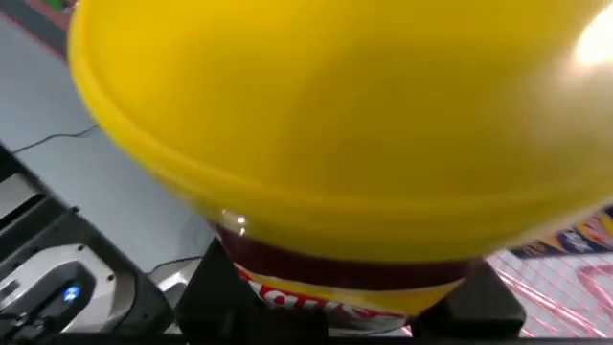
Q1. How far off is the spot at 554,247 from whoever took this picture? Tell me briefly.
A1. Roughly 17.4 inches.

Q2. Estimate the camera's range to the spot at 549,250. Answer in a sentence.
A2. The depth is 17.8 inches.

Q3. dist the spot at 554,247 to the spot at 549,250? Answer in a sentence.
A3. They're about 0.5 inches apart.

